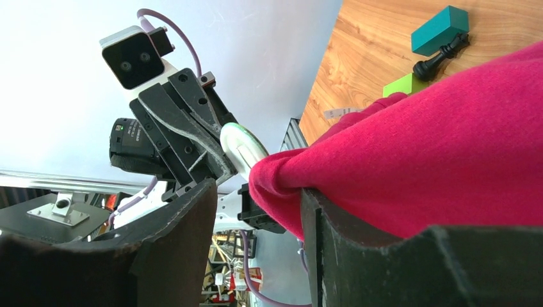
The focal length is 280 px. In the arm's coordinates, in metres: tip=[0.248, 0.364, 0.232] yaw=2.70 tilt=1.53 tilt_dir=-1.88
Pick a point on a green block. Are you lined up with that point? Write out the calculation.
Green block: at (408, 84)
Going straight down, the gripper lands at: (533, 222)
Gap right in the image ≈ -0.036 m
Gap up in the image ≈ 0.169 m
Image right, in the arm's axes = (cos(yaw), sin(yaw)) = (cos(2.70), sin(2.70)) = (-0.904, 0.427)
Image up, in the arm's axes = (-sin(yaw), cos(yaw)) = (-0.427, -0.904)
Move = gap right × image right + gap up × image up = -0.036 × (-0.904, 0.427) + 0.169 × (-0.427, -0.904) = (-0.040, -0.168) m
Target = tip + move = (0.248, 0.364) + (-0.040, -0.168) = (0.208, 0.196) m
Distance to move = √((-0.040)² + (-0.168)²) = 0.173 m
Lined up (within 0.02 m)? 0.173 ≥ 0.02, so no
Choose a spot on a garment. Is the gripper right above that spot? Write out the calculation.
Garment: at (426, 160)
Going straight down, the gripper lands at: (533, 222)
Gap right in the image ≈ 0.062 m (measured parallel to the ground, though from here the point appears left of the landing spot)
Gap up in the image ≈ -0.009 m (measured parallel to the ground, though from here the point appears above the landing spot)
Image right, in the arm's axes = (cos(yaw), sin(yaw)) = (cos(2.70), sin(2.70)) = (-0.904, 0.427)
Image up, in the arm's axes = (-sin(yaw), cos(yaw)) = (-0.427, -0.904)
Move = gap right × image right + gap up × image up = 0.062 × (-0.904, 0.427) + (-0.009) × (-0.427, -0.904) = (-0.052, 0.035) m
Target = tip + move = (0.248, 0.364) + (-0.052, 0.035) = (0.196, 0.399) m
Distance to move = √((-0.052)² + 0.035²) = 0.063 m
Lined up (within 0.02 m)? 0.063 ≥ 0.02, so no
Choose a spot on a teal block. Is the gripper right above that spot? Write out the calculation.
Teal block: at (434, 34)
Going straight down, the gripper lands at: (533, 222)
Gap right in the image ≈ 0.015 m (measured parallel to the ground, though from here the point appears left of the landing spot)
Gap up in the image ≈ 0.192 m
Image right, in the arm's axes = (cos(yaw), sin(yaw)) = (cos(2.70), sin(2.70)) = (-0.904, 0.427)
Image up, in the arm's axes = (-sin(yaw), cos(yaw)) = (-0.427, -0.904)
Move = gap right × image right + gap up × image up = 0.015 × (-0.904, 0.427) + 0.192 × (-0.427, -0.904) = (-0.096, -0.167) m
Target = tip + move = (0.248, 0.364) + (-0.096, -0.167) = (0.152, 0.197) m
Distance to move = √((-0.096)² + (-0.167)²) = 0.193 m
Lined up (within 0.02 m)? 0.193 ≥ 0.02, so no
